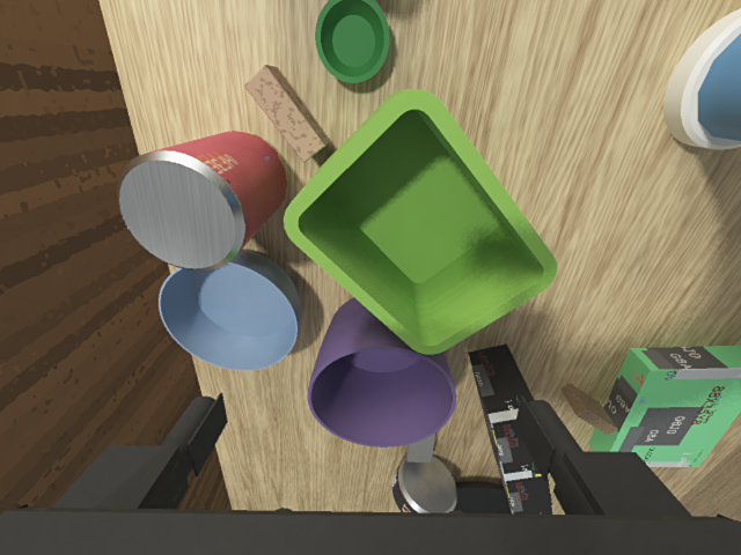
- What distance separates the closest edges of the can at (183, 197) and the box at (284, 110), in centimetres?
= 2.0
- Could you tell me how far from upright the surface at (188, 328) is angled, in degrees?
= 8
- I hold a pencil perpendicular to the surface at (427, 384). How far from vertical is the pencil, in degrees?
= 85
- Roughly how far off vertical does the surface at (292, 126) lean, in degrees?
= 90
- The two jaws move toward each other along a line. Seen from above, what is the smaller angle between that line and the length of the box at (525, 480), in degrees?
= 71
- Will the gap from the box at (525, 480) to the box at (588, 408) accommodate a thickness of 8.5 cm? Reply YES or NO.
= NO
